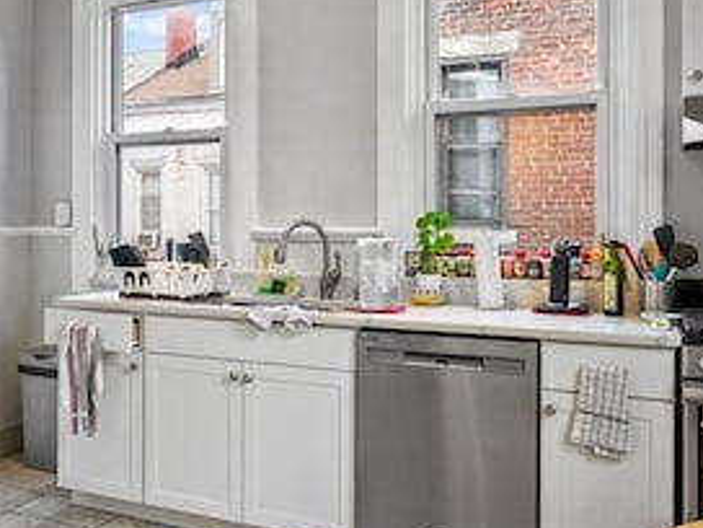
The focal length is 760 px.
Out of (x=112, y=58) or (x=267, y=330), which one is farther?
(x=112, y=58)

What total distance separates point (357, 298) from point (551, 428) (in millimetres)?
1008

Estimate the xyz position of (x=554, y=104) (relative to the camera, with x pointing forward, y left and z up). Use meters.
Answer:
(3.13, -0.79, 0.64)

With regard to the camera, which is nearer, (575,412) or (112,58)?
(575,412)

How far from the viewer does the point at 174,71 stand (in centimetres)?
384

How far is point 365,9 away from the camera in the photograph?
3334mm

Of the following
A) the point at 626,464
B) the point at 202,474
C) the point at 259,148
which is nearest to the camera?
the point at 626,464

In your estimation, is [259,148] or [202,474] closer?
[202,474]

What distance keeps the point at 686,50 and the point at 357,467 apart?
5.79ft

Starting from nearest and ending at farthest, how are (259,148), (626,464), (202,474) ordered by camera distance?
1. (626,464)
2. (202,474)
3. (259,148)

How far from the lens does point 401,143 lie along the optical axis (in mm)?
3285

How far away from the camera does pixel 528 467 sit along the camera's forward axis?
251 cm

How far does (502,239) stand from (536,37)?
34.2 inches

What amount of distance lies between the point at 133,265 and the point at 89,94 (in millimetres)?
1173

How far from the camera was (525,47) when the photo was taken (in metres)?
3.22

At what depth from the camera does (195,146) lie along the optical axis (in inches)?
148

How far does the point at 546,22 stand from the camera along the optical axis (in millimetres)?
3186

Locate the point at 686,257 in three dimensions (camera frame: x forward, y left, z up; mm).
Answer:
(2783, -1142, 26)

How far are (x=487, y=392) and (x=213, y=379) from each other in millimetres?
1049

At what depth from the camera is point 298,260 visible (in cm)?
348

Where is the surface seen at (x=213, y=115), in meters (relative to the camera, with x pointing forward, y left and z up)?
(3.75, 0.71, 0.75)

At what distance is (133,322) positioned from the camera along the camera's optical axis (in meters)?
3.03

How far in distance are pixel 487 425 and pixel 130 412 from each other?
1.45 meters
